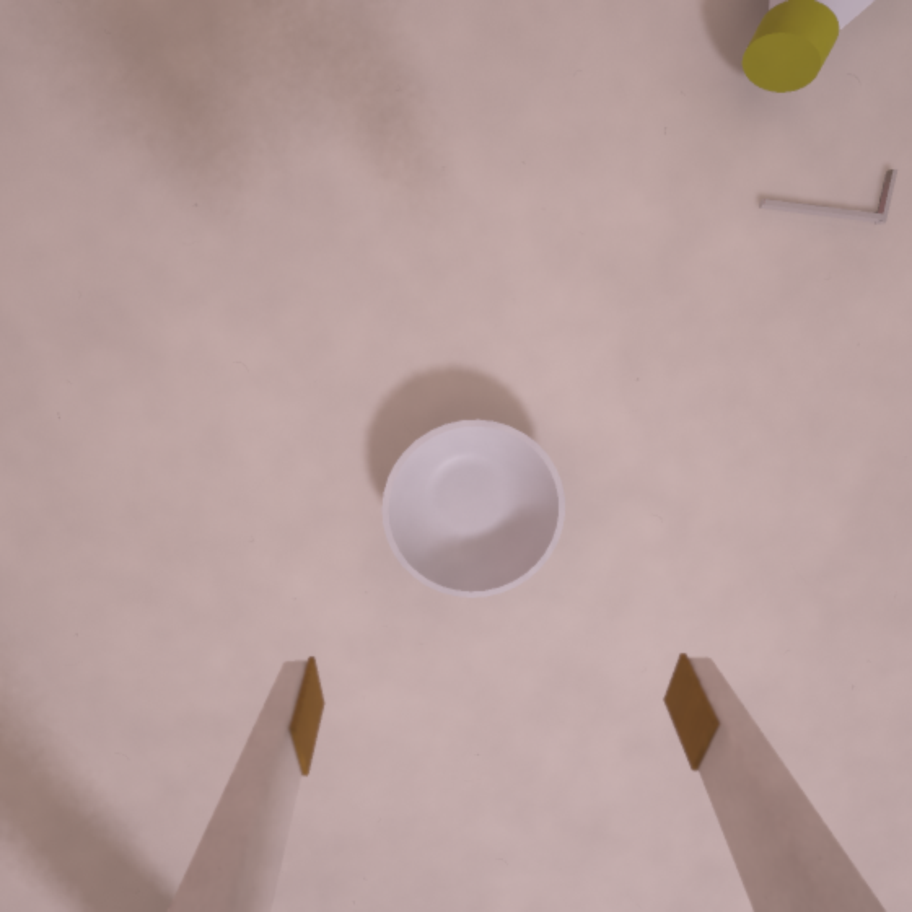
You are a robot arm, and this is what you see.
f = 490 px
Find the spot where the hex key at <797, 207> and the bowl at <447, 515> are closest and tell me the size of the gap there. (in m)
0.156
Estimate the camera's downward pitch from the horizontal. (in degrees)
80
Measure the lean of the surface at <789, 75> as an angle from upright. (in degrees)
0
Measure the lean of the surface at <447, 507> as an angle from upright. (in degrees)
90
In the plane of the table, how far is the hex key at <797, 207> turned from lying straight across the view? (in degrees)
6
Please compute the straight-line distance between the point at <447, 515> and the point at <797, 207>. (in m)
0.222
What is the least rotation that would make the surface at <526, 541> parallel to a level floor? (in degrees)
54
